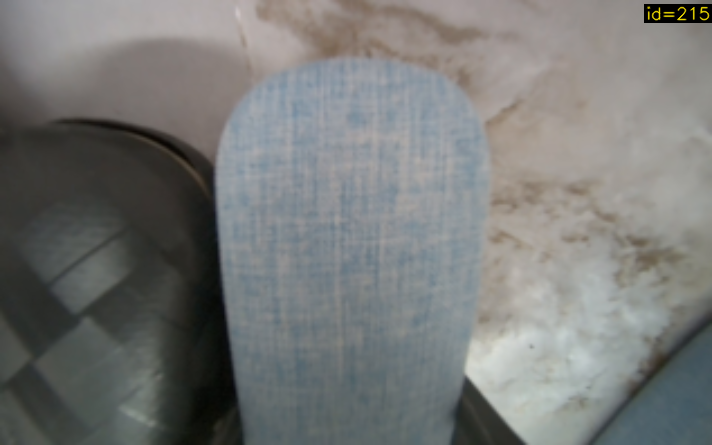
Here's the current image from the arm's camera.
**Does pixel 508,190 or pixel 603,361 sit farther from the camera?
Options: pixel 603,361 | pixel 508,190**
pixel 603,361

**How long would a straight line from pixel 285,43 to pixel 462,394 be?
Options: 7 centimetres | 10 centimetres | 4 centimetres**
10 centimetres

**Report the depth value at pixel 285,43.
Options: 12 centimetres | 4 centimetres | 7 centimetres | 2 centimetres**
7 centimetres

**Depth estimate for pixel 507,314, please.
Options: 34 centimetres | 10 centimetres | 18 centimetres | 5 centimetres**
10 centimetres

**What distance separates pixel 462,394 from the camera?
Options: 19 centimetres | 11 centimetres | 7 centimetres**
7 centimetres

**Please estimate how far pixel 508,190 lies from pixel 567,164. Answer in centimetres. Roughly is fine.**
2 centimetres.

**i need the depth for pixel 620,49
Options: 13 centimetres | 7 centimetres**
7 centimetres

